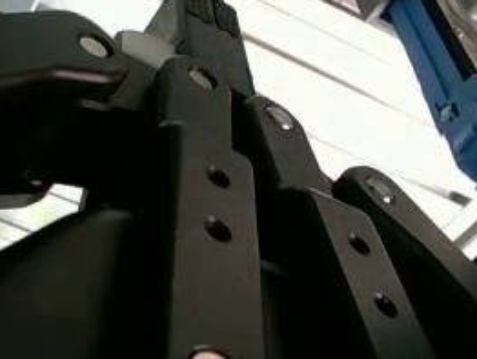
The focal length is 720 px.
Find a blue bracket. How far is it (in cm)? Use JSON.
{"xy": [454, 95], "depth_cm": 26.6}
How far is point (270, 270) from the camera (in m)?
0.096
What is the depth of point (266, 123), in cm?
12.3
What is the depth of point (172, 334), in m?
0.067
